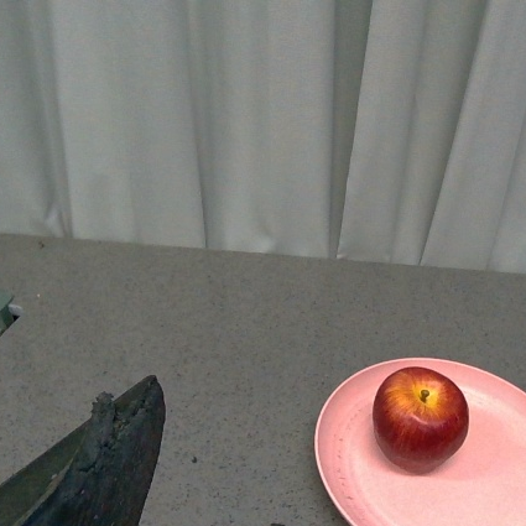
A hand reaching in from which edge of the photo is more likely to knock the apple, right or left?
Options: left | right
right

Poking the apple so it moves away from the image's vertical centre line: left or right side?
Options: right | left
left

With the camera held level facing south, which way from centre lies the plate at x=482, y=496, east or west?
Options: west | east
west

